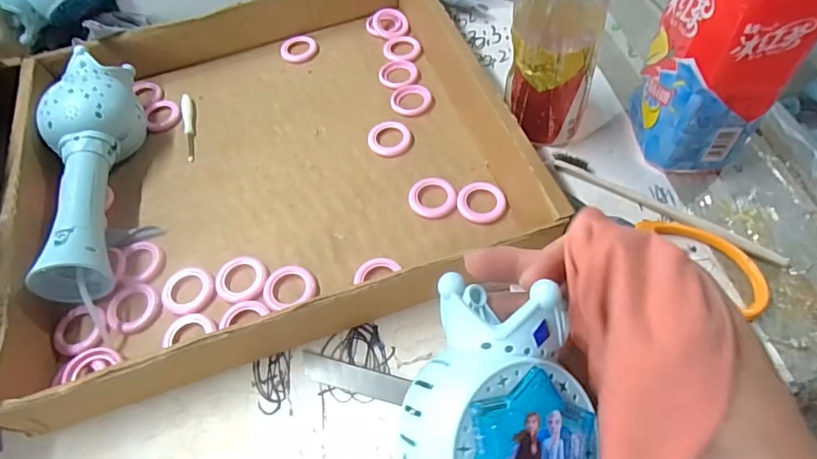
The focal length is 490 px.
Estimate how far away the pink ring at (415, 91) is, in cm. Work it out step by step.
Endpoints: (390, 100), (433, 100)
True span ≈ 4.0 cm
Span in pixels = 433 - 390 = 43 px
Distance from the camera = focal length · true span / span in pixels = 490 · 4.0 / 43 = 45.6 cm
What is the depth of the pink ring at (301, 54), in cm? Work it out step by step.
Endpoints: (279, 49), (319, 49)
True span ≈ 4.1 cm
Span in pixels = 319 - 279 = 40 px
Distance from the camera = focal length · true span / span in pixels = 490 · 4.1 / 40 = 50.2 cm
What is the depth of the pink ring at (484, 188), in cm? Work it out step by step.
Endpoints: (457, 203), (507, 203)
True span ≈ 3.9 cm
Span in pixels = 507 - 457 = 50 px
Distance from the camera = focal length · true span / span in pixels = 490 · 3.9 / 50 = 38.2 cm
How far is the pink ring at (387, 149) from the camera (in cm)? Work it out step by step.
Endpoints: (367, 139), (412, 139)
True span ≈ 4.0 cm
Span in pixels = 412 - 367 = 45 px
Distance from the camera = focal length · true span / span in pixels = 490 · 4.0 / 45 = 43.6 cm
